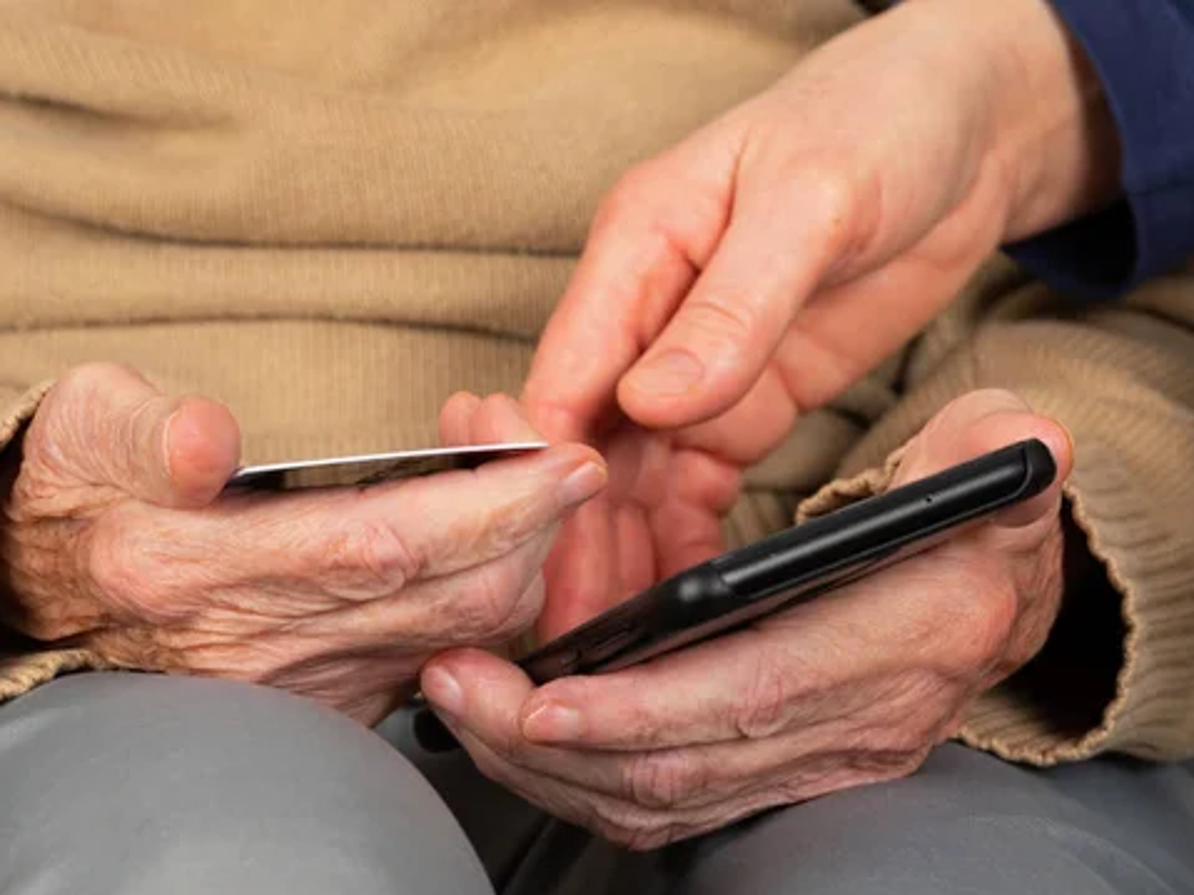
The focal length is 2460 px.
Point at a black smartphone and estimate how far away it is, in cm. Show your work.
Position in the image: (786, 569)
Endpoints: (417, 724), (1050, 459)
Span in pixels = √((1050 - 417)² + (724 - 459)²) = 686 px
Physical span ≈ 15.0 cm
Distance from the camera = focal length · physical span / span in pixels = 2460 · 15.0 / 686 = 53.8 cm
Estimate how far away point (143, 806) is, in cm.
51.4
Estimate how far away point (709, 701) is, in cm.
57.5
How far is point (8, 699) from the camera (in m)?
0.576
